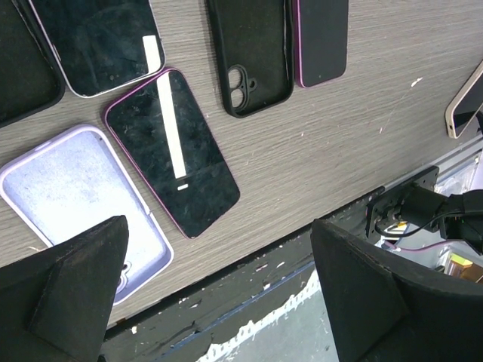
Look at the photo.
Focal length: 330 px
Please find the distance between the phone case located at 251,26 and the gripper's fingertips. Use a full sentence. Distance from the claw tips to the phone case located at 251,26 is estimated at 192 millimeters.
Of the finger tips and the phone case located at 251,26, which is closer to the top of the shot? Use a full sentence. The phone case located at 251,26 is closer to the top edge than the finger tips.
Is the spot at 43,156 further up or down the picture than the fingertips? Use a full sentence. In the picture, the spot at 43,156 appears further up.
